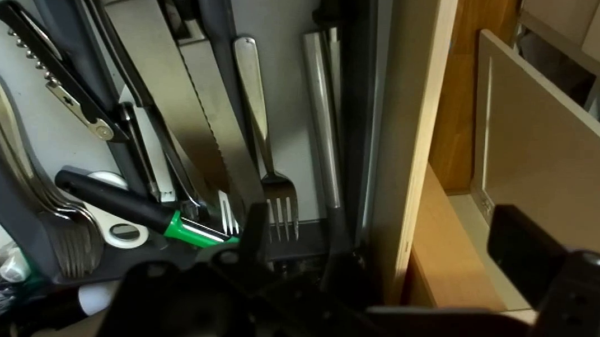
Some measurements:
Report the depth value at the slim metal fork at (279, 191). Give it in mm.
Answer: 420 mm
From this vantage point, how far off is the glossy steel tube at (322, 116)? Give it in mm.
Answer: 342 mm
Need the farther of the black corkscrew at (65, 77) and pixel (596, 148) from the camera.
Answer: pixel (596, 148)
Determine whether the serrated blade at (217, 105) is positioned farther from the camera than pixel (90, 294). (yes/no)
Answer: no
how far away is pixel (397, 303) from the camera in this shot
Give it in mm.
Answer: 424 mm
Does the camera see pixel (464, 82) at a greater distance than pixel (168, 133)? (yes/no)
Answer: yes
Give me the range from the camera to pixel (51, 95). Give it in mm.
Answer: 340 mm
